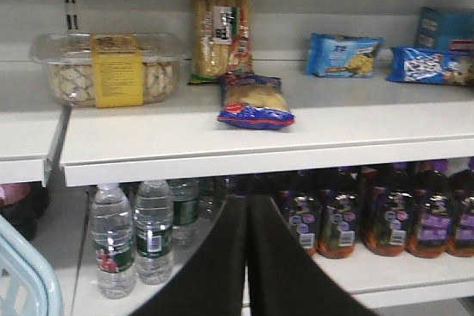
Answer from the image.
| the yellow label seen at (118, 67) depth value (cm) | 65 |
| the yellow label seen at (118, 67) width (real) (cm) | 7 |
